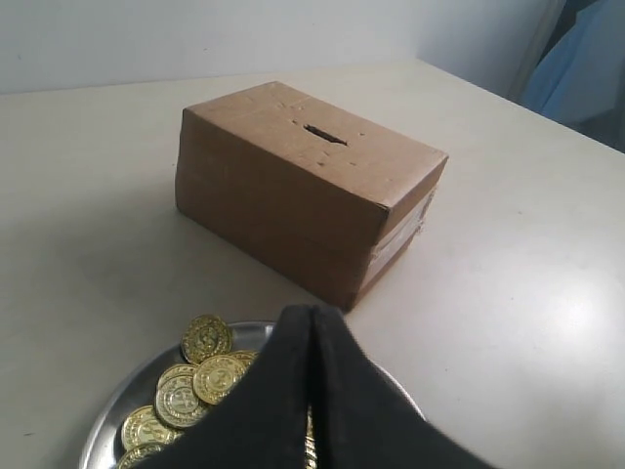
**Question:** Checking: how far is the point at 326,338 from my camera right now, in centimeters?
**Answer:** about 10 centimeters

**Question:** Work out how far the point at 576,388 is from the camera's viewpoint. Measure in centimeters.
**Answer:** about 37 centimeters

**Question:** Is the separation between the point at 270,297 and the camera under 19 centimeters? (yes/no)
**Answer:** no

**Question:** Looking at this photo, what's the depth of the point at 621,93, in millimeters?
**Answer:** about 1598 millimeters

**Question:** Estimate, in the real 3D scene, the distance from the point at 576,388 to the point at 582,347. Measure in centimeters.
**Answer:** about 5 centimeters

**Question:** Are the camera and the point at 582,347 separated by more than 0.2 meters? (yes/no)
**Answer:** yes

